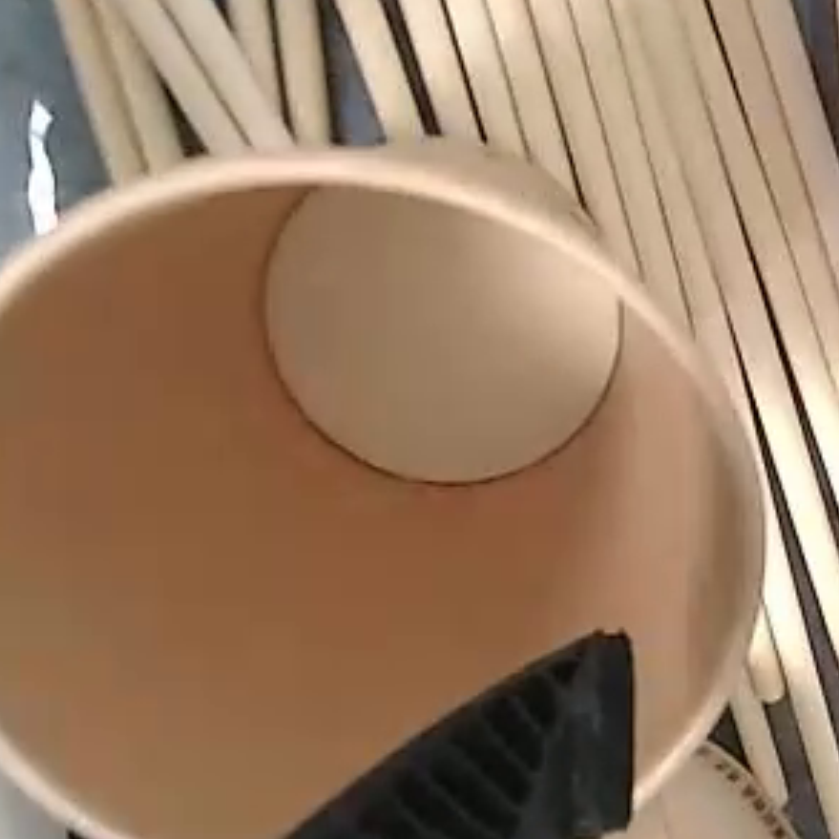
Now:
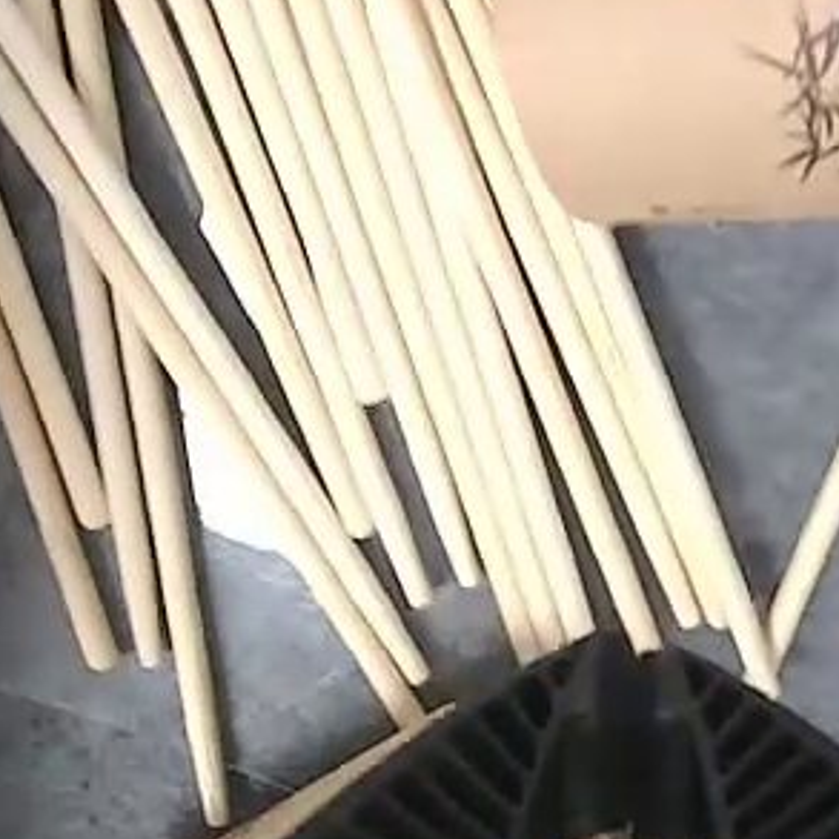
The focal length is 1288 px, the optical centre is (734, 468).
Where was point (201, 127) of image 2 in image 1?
[425, 129]
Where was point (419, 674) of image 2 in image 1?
hidden
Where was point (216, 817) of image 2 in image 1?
hidden
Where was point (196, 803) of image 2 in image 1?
hidden
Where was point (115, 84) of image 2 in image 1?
[328, 78]
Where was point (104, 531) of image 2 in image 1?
hidden
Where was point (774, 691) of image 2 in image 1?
out of view
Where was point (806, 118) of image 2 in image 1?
out of view
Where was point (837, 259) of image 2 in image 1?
out of view
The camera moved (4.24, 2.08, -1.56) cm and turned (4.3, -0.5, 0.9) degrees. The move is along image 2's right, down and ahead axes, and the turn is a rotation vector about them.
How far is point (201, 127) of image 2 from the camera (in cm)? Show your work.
Same point in image 1: (425, 129)
Lens distortion: small
Without the rotation = (425, 129) rotated by (-4.3, 0.5, -0.9) degrees = (437, 236)
Disparity in x = 437 - 201 = 236 px
Pixels from centre = 437 - 734 = -297 px
Depth = (focal length × move right - pixels from centre × move ahead) / disparity = (1288 × 4.24 - (-297) × (-1.56)) / 236 = (5461.12 - 463.32) / 236 = 4997.8 / 236 = 21.2 cm
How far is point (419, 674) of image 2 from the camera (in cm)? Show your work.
Same point in image 1: hidden, so can't triangulate
Depth by eye ≈ 24.4 cm
